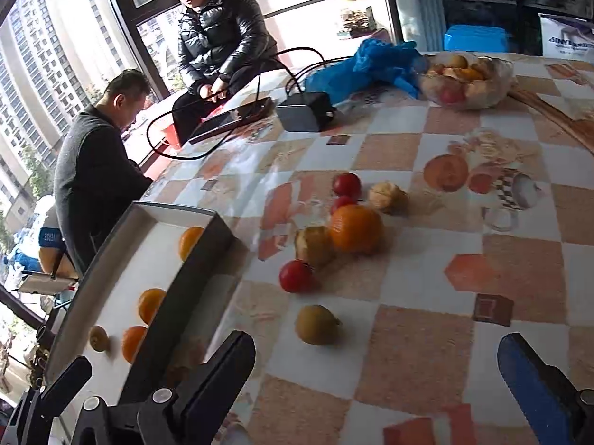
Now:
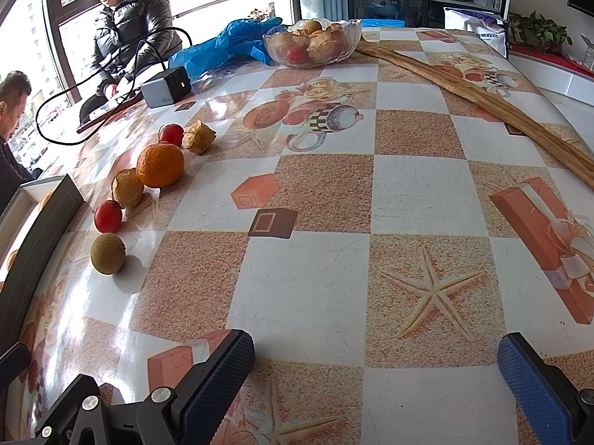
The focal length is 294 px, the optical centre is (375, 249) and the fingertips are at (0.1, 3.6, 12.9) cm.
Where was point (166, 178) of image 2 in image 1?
[369, 244]
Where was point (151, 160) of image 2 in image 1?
[354, 225]
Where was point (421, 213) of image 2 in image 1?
out of view
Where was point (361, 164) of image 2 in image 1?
[553, 253]
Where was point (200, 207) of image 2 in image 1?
[413, 282]
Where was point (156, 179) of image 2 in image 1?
[359, 245]
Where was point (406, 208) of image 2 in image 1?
[589, 301]
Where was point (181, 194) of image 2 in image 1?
[384, 261]
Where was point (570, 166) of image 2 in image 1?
out of view
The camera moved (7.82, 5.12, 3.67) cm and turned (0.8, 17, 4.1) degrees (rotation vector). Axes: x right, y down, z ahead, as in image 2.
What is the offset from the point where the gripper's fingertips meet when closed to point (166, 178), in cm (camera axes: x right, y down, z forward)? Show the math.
Match in image 1: (369, 244)
Lens distortion: too large to triangulate
Depth by eye ≈ 16.0 cm
Right of the camera ≈ -14.3 cm
Down from the camera ≈ -4.9 cm
Offset = (right, down, depth) - fingertips = (-14.3, -4.9, 16.0) - (0.1, 3.6, 12.9) = (-14.4, -8.5, 3.1) cm
Between the fingers? no
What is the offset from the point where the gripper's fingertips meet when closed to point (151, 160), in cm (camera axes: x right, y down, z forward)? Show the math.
Match in image 1: (354, 225)
Lens distortion: too large to triangulate
Depth by eye ≈ 14.8 cm
Right of the camera ≈ -15.1 cm
Down from the camera ≈ -6.0 cm
Offset = (right, down, depth) - fingertips = (-15.1, -6.0, 14.8) - (0.1, 3.6, 12.9) = (-15.2, -9.6, 1.9) cm
Between the fingers? no
